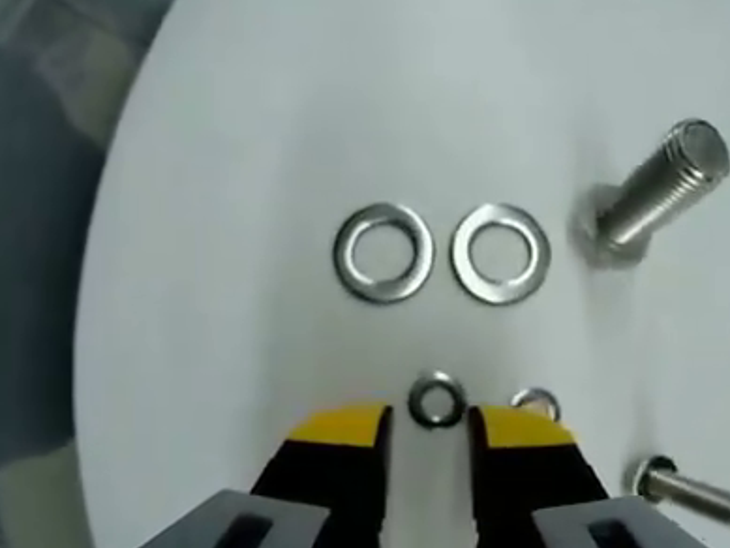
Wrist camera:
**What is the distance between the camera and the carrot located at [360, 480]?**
I don't see any carrot in this image.

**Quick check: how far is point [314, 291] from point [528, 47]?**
about 5.6 in

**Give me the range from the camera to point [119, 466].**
about 5.4 in

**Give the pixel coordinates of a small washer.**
[438, 400]

